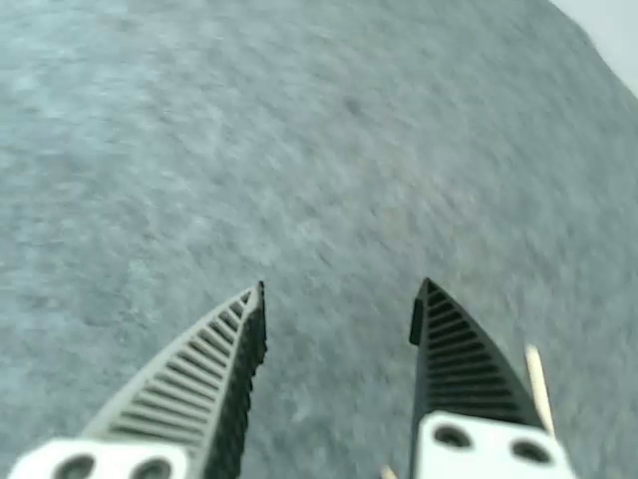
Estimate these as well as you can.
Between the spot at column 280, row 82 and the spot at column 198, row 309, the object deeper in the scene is the spot at column 280, row 82.
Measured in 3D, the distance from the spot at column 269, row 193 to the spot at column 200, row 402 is 108 mm.
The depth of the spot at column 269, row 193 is 182 mm.
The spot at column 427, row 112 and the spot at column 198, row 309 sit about 146 mm from each other.
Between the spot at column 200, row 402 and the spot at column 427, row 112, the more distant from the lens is the spot at column 427, row 112.
